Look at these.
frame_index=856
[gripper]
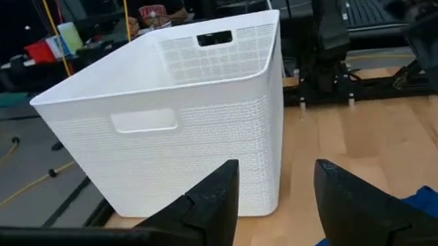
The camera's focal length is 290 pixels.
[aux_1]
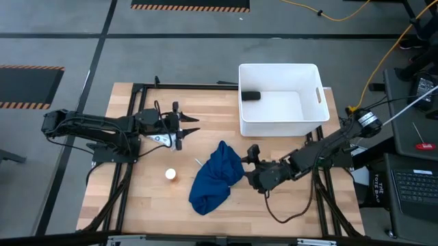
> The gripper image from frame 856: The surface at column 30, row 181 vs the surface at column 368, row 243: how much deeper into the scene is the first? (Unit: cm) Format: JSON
{"result_cm": 223.7}
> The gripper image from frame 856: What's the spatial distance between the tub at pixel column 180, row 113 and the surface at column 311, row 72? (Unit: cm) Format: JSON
{"result_cm": 41.0}
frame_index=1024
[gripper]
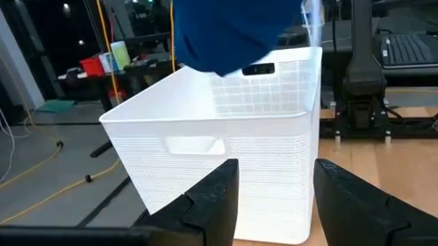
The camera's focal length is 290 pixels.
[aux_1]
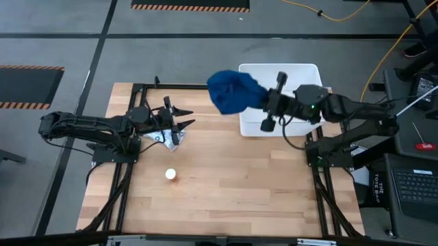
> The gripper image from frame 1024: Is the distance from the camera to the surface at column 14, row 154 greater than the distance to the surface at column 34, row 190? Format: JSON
{"result": true}
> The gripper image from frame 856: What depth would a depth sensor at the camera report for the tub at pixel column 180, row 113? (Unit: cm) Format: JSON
{"result_cm": 31.7}
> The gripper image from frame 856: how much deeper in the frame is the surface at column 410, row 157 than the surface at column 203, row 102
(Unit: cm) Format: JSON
{"result_cm": 12.4}
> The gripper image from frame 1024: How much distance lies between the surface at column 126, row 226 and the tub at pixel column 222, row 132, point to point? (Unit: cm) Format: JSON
{"result_cm": 168.8}
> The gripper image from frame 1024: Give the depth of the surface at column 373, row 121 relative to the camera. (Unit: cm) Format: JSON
{"result_cm": 63.0}
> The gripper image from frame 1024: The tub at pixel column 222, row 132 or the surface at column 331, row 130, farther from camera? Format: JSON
{"result": "surface at column 331, row 130"}
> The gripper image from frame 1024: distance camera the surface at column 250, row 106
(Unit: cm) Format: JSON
{"result_cm": 69.7}
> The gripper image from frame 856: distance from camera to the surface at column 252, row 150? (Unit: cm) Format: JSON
{"result_cm": 32.7}
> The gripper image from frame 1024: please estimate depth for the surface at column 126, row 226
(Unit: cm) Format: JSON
{"result_cm": 179.8}
